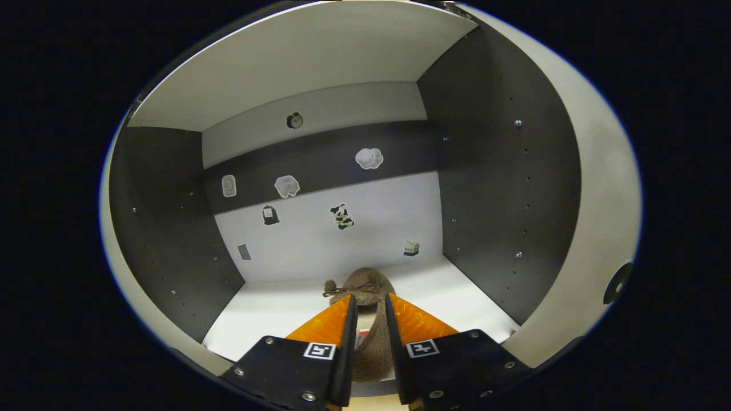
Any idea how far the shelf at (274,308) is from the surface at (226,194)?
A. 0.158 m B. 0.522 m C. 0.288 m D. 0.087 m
C.

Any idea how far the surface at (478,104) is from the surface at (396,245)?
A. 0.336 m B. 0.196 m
A.

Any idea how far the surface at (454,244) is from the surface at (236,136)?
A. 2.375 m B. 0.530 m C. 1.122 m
B.

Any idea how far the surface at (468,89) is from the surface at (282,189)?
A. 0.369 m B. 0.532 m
A.

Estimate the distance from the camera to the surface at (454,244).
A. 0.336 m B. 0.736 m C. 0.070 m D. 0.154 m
A.

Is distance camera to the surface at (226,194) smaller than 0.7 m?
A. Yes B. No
A.

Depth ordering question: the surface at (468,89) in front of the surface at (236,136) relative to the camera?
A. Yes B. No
A.

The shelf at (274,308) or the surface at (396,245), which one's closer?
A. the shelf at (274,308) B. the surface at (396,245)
A.

